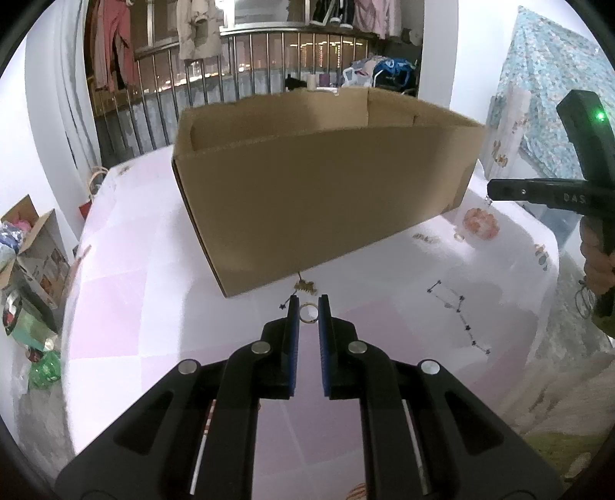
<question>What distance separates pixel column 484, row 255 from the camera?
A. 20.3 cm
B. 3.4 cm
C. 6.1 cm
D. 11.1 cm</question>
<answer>A.</answer>
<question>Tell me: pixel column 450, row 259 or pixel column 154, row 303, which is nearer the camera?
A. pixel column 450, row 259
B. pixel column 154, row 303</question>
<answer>B.</answer>
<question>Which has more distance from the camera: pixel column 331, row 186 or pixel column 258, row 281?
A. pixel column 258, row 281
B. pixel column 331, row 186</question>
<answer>A.</answer>
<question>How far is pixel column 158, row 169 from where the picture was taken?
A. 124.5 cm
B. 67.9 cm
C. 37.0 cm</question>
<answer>C.</answer>
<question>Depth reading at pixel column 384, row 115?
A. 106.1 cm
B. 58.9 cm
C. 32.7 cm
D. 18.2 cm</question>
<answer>C.</answer>
